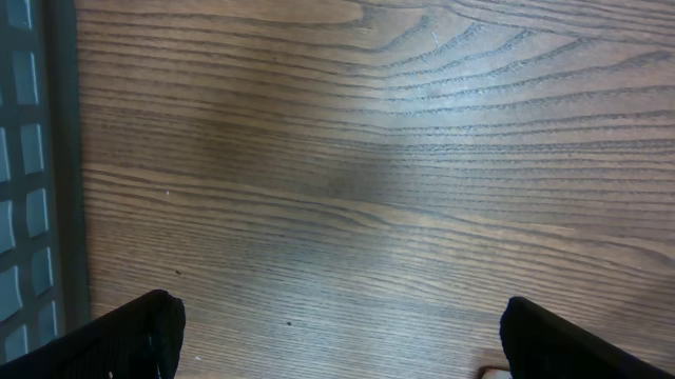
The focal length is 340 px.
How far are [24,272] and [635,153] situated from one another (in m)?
0.37

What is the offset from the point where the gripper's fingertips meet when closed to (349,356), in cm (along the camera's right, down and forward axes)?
(0.9, 9.6, 17.2)

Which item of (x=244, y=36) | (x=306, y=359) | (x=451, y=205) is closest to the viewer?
(x=244, y=36)

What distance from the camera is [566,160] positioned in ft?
0.73

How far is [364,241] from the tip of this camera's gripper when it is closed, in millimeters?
149

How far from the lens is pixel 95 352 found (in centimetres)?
6.5

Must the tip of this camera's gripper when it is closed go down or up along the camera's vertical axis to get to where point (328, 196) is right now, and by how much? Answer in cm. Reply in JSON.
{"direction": "up", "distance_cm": 3.0}

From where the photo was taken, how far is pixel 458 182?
0.23m

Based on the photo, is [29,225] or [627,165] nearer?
[29,225]

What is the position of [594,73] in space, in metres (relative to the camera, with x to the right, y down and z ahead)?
(0.157, -0.073, 0.209)

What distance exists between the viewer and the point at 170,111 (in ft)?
0.74

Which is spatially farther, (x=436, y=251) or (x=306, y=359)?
(x=306, y=359)

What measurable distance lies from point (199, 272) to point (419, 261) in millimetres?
161

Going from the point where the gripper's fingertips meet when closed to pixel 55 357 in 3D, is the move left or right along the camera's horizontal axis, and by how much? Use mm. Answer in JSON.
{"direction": "left", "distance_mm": 48}

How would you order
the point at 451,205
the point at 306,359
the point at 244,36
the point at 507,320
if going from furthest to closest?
the point at 306,359 → the point at 451,205 → the point at 244,36 → the point at 507,320

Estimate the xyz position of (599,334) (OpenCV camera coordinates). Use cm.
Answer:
(19.5, 10.8, 25.3)

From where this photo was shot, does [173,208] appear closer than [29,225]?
No

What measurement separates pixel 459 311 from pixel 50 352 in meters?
0.25

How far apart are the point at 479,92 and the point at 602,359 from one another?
0.18 m

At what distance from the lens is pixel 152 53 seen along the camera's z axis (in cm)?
21.7

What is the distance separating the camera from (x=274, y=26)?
0.689 ft

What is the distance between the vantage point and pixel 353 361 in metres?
0.27

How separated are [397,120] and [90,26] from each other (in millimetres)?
203

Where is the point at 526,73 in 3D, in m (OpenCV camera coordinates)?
(0.116, -0.073, 0.210)

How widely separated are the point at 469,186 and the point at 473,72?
74 mm

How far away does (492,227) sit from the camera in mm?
236

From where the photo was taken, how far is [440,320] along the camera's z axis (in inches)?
10.08
